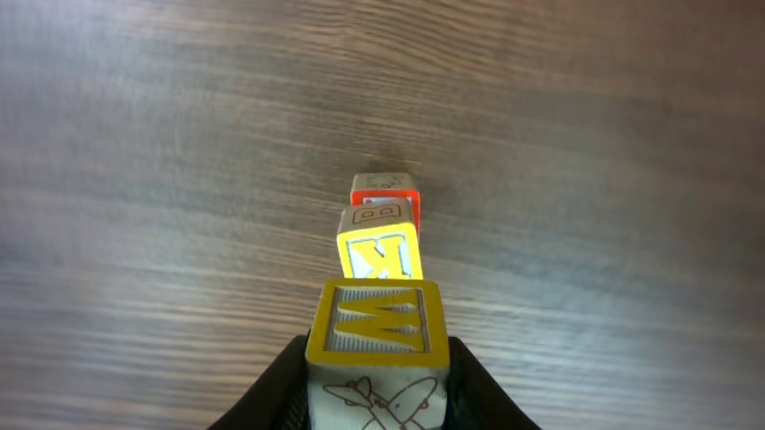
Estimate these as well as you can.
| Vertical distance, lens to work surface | 194 mm |
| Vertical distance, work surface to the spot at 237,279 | 0 mm |
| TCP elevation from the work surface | 117 mm |
